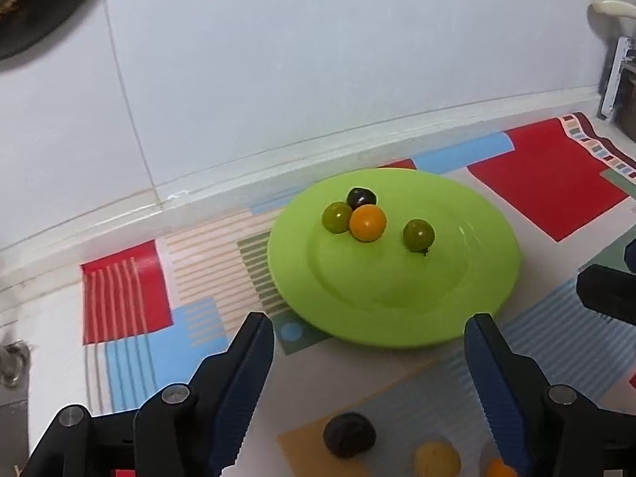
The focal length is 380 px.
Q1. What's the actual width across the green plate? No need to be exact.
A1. About 22cm

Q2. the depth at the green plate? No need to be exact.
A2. About 29cm

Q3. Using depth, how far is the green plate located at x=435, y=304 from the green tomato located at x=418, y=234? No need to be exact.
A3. About 7cm

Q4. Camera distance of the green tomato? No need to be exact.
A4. About 33cm

